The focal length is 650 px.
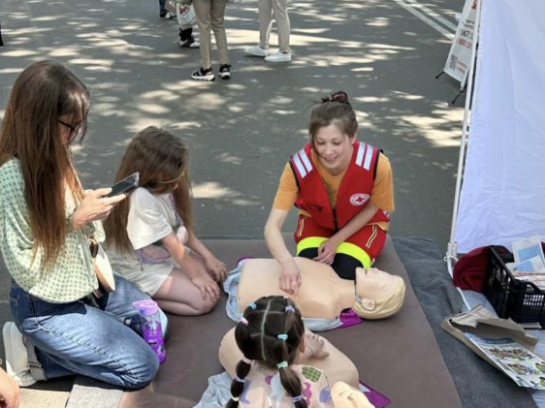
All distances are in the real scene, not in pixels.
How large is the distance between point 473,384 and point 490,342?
1.05ft

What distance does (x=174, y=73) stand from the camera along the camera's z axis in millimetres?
7347

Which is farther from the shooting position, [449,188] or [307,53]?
[307,53]

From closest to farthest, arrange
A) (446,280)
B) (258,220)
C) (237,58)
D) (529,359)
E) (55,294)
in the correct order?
1. (55,294)
2. (529,359)
3. (446,280)
4. (258,220)
5. (237,58)

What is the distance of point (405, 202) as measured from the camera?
4.64m

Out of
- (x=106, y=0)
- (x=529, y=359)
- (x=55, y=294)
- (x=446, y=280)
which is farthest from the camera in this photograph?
(x=106, y=0)

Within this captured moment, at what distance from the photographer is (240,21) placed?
10008mm

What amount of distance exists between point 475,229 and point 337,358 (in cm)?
145

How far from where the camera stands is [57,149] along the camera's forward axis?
251cm

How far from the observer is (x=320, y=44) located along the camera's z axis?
8661 mm

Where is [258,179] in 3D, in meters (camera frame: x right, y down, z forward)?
(-0.11, -0.18, 4.92)

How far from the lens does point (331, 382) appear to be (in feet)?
8.44

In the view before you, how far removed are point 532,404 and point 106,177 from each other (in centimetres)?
322

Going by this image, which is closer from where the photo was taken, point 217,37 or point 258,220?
point 258,220

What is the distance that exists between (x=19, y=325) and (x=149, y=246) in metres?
0.77

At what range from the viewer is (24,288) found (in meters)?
2.59

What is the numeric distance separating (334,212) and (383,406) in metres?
1.09

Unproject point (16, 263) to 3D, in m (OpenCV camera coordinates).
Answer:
(-1.02, 0.24, 2.53)

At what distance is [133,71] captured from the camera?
24.3ft

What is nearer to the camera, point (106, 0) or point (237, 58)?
point (237, 58)

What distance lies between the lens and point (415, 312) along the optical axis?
3395mm

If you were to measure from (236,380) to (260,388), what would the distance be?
78 millimetres

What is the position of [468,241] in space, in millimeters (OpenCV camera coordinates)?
(1100, 213, 3814)
